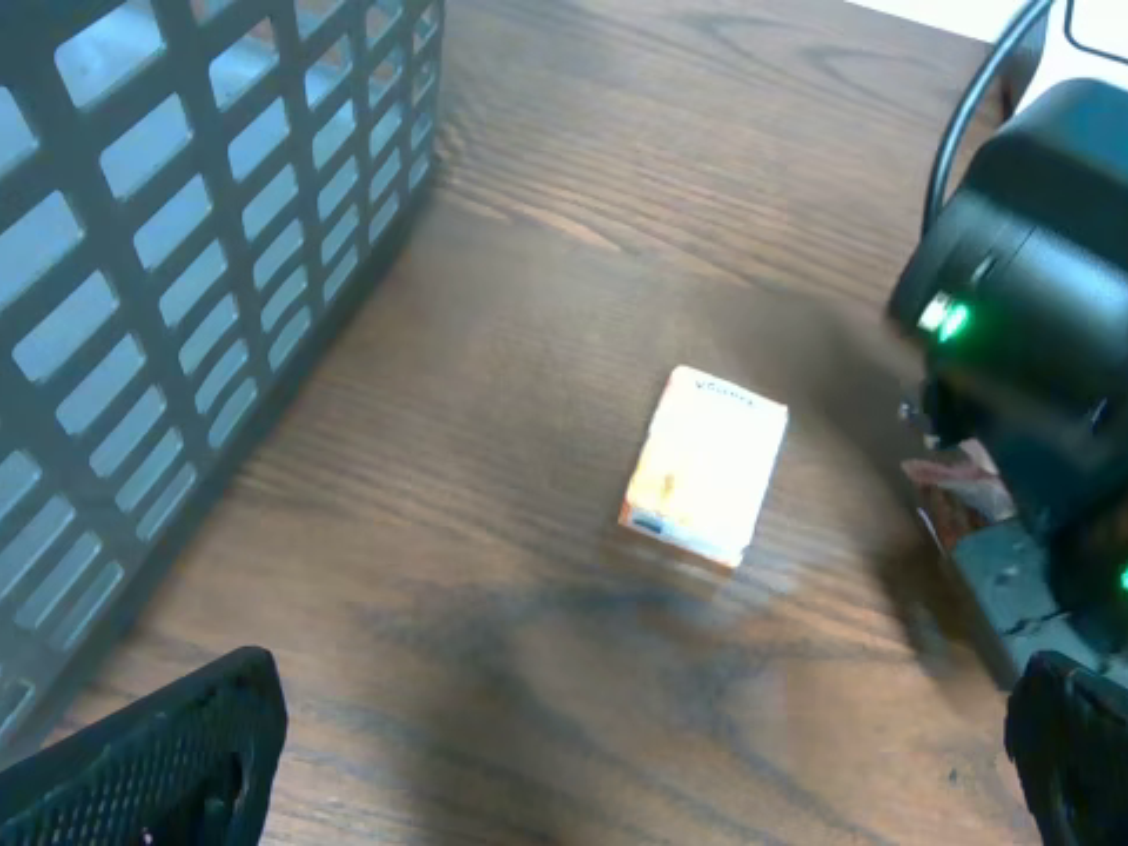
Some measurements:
the small box grip opening (inches):
2.1
the small box maximum length (inches):
2.9
the small box depth (inches):
12.2
